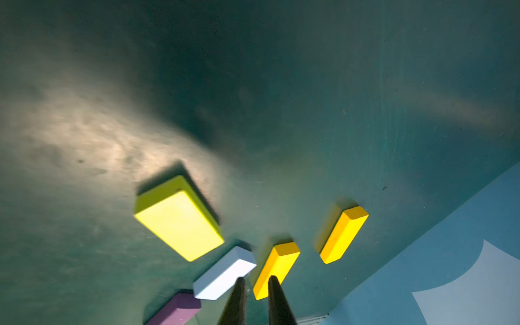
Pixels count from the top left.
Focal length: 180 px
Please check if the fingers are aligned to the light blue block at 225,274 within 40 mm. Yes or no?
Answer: No
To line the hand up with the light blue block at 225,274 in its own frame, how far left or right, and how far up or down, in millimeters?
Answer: Left by 30 mm, then down by 71 mm
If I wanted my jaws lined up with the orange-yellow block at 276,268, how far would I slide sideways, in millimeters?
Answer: Right by 23 mm
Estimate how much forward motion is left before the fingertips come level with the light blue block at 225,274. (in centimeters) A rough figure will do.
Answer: 5 cm
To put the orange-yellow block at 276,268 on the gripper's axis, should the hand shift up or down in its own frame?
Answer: Down
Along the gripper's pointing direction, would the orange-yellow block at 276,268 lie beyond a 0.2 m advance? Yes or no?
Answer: No
